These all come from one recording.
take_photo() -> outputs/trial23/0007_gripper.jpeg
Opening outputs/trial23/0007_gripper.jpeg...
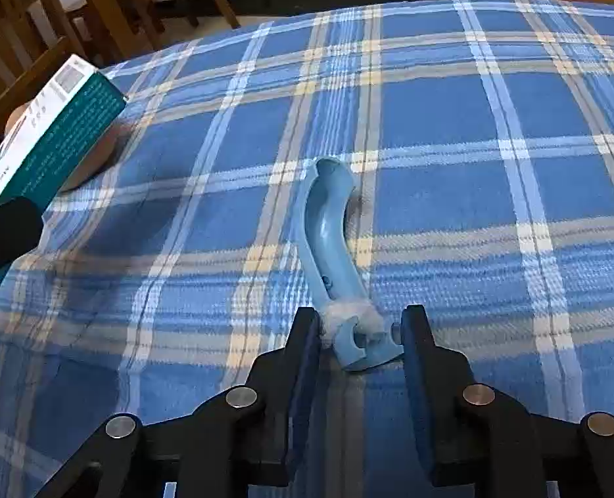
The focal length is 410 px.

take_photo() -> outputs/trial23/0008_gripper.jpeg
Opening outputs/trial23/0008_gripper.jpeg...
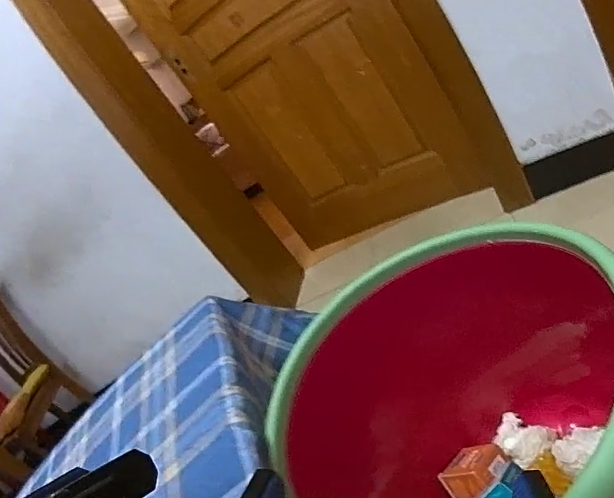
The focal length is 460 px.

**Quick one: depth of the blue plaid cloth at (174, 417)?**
about 34.7 cm

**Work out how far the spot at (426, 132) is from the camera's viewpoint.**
about 144.4 cm

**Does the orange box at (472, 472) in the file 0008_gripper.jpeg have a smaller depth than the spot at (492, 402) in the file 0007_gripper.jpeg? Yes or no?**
no

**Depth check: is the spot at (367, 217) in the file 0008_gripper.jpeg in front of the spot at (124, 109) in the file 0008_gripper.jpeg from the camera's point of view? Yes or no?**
no

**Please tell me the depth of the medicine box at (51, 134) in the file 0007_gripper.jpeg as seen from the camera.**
about 11.5 cm

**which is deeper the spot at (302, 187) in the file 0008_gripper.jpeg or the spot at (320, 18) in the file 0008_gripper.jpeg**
the spot at (302, 187) in the file 0008_gripper.jpeg

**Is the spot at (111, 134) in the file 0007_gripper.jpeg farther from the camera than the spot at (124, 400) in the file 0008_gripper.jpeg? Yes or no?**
no

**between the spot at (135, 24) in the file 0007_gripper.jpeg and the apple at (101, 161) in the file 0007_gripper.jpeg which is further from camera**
the spot at (135, 24) in the file 0007_gripper.jpeg

